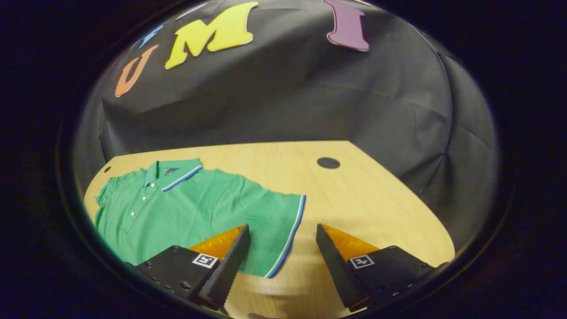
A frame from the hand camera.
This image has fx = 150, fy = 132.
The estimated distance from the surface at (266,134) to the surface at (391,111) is 42.8 centimetres.
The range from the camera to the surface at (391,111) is 33.8 centimetres.
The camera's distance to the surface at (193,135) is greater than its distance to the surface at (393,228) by 26.3 centimetres.
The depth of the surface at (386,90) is 29.8 centimetres.
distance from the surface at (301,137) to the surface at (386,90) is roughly 34.3 centimetres
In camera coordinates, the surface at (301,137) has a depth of 43.7 centimetres.
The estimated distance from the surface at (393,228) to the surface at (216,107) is 53.5 centimetres.
